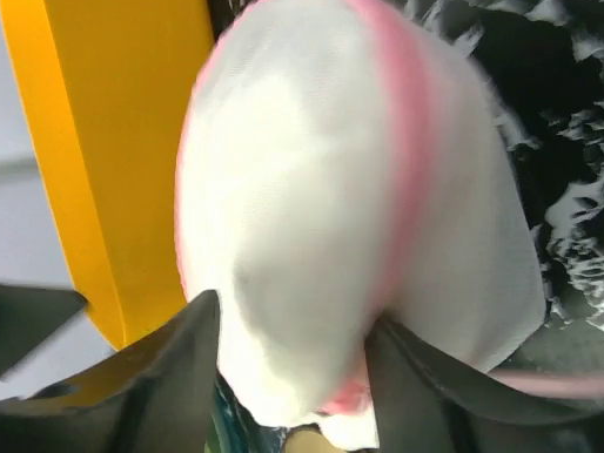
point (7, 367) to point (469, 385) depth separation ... 15.6 centimetres
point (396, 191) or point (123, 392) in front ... point (123, 392)
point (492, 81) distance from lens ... 18.8 centimetres
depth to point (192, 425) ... 9.8 centimetres
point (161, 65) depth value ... 31.6 centimetres
